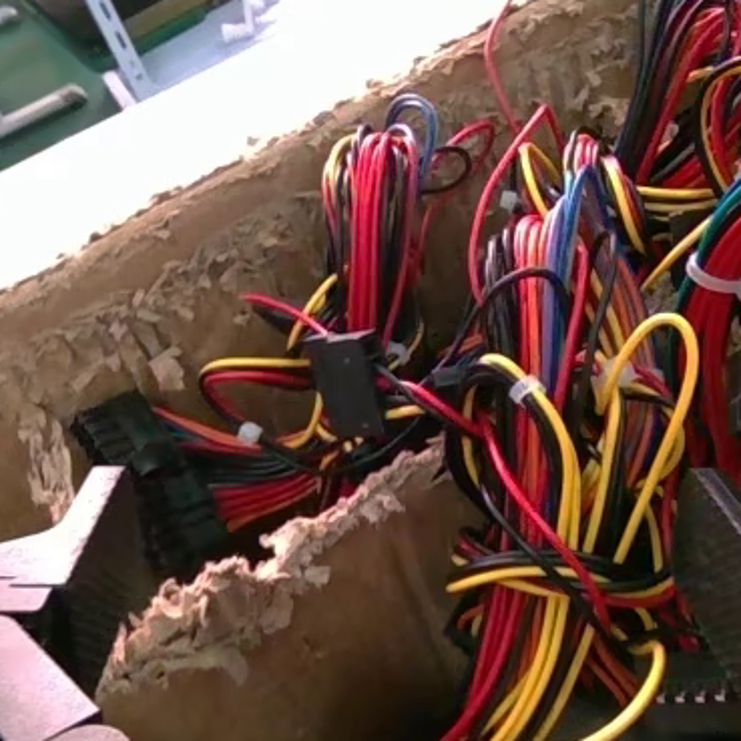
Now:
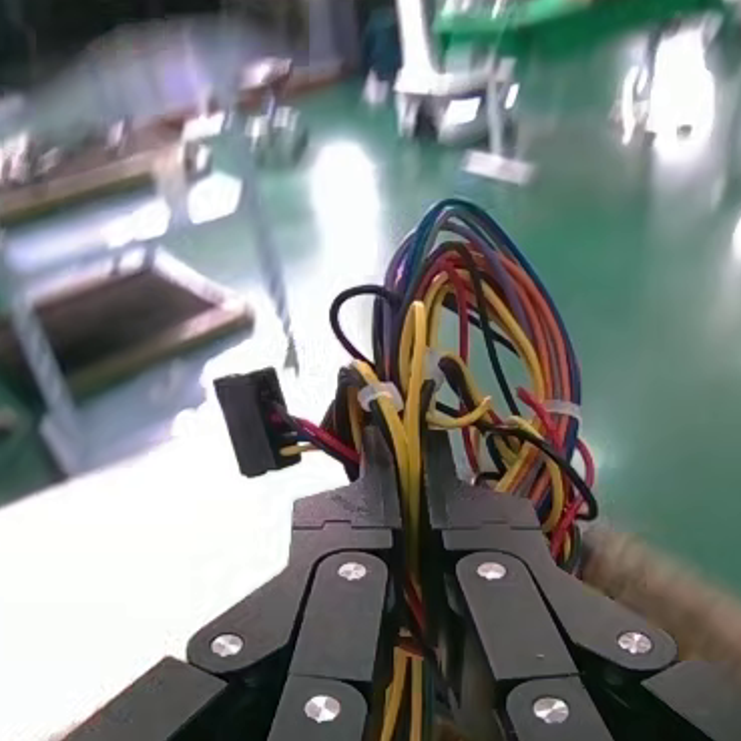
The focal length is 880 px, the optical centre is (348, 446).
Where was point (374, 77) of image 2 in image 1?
out of view
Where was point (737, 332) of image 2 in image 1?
out of view
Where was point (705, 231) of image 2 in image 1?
out of view
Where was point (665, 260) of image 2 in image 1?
out of view
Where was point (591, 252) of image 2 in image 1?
out of view
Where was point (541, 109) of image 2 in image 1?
out of view
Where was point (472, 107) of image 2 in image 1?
out of view
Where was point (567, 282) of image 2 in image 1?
out of view
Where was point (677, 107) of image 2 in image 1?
out of view
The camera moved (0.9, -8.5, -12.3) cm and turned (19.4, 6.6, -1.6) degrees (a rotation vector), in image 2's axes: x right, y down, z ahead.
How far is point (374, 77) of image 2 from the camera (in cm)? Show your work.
Same point in image 1: out of view, so can't triangulate
Depth by eye ~ 569.8 cm
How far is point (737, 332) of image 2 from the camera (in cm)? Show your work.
Same point in image 1: out of view, so can't triangulate
Depth by eye ~ 229.2 cm
